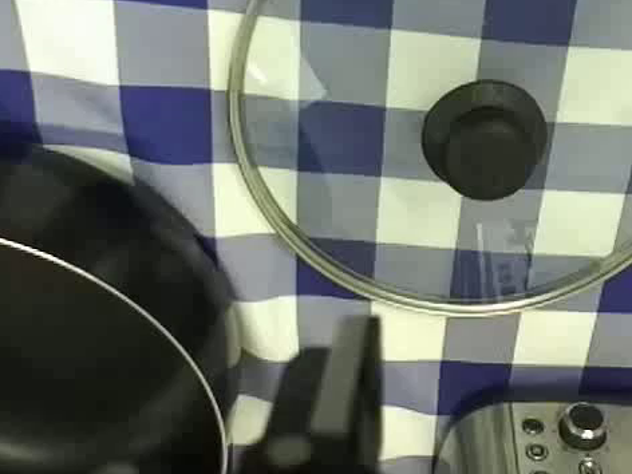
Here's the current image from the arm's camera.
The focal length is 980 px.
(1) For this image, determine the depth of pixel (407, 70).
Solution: 48.1 centimetres.
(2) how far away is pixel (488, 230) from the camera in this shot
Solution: 52.7 centimetres.
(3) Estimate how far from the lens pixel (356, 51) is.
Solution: 47.8 centimetres.
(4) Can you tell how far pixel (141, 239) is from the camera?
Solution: 48.3 centimetres.
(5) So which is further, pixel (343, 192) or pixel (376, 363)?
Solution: Pixel (343, 192).
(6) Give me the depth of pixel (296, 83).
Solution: 49.0 centimetres.
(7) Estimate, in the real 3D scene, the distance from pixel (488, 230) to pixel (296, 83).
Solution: 13.1 centimetres.
